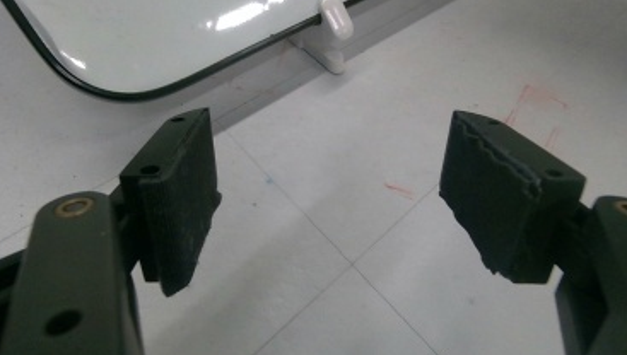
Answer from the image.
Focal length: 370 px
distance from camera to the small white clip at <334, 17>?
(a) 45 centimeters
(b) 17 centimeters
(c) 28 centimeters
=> b
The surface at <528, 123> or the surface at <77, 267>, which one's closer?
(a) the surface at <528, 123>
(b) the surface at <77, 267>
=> b
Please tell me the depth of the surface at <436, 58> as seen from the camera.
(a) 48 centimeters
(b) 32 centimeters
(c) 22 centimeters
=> c
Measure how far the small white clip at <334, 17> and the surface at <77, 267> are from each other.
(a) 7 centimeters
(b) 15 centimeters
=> b
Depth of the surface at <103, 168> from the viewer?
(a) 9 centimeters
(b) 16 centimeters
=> b
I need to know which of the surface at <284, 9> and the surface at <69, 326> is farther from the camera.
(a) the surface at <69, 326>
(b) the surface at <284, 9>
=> b
